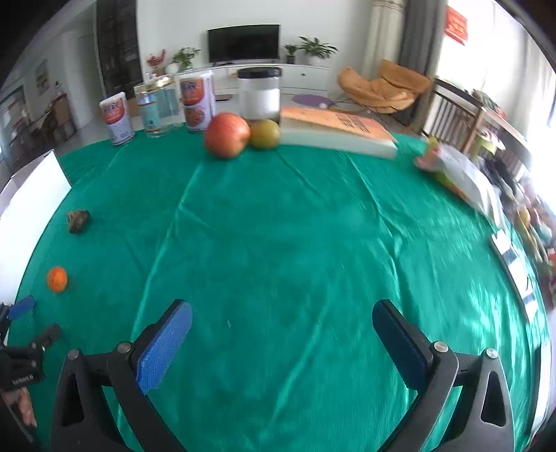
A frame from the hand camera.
I want to know how far the thick book is from the camera. I need it in cm. Tell me briefly.
30.9 cm.
Estimate the camera's range to the spot at pixel (278, 210). I need it in cm. Answer in a sentence.
It's about 23.1 cm away.
